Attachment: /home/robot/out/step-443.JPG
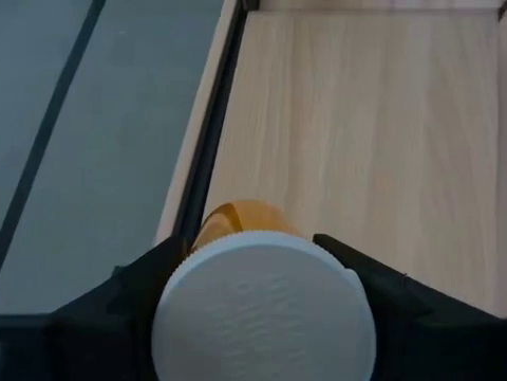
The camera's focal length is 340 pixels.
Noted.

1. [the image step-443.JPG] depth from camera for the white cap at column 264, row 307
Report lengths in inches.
2.6
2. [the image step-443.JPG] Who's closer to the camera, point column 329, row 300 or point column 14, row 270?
point column 329, row 300
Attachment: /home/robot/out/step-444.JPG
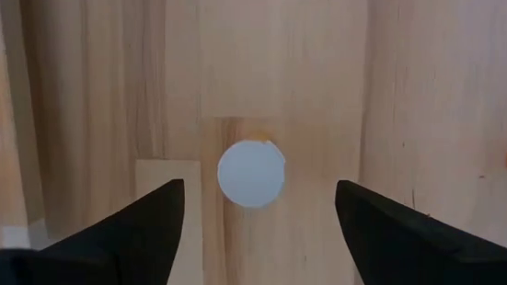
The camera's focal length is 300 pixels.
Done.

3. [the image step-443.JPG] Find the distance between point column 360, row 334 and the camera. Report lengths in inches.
2.7
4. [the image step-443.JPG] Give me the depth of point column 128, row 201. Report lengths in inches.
47.2
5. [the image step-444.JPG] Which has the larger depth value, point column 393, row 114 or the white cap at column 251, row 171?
point column 393, row 114
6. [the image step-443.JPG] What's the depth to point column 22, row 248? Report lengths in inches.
47.1
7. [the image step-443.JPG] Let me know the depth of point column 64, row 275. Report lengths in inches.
45.2
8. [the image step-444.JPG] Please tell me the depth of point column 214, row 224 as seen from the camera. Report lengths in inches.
7.3
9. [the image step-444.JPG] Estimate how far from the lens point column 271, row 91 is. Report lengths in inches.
6.9
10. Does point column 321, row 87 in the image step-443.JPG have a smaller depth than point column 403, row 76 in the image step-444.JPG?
No
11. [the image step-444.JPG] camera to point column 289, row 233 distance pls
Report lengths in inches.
7.3
